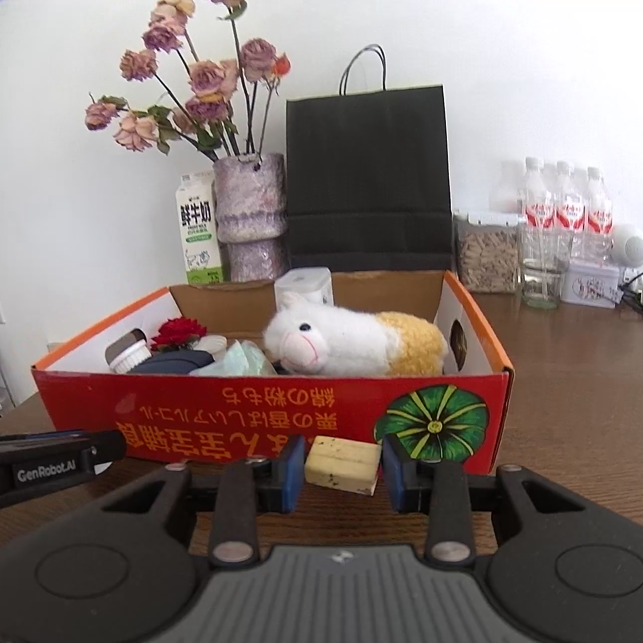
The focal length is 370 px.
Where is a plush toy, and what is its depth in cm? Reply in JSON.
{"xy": [311, 338], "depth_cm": 21.7}
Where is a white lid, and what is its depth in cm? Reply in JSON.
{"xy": [134, 354], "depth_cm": 28.7}
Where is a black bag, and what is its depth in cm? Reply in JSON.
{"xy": [369, 187], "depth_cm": 52.2}
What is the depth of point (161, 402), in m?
0.195
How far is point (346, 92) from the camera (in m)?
0.534
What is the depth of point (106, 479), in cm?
20.7
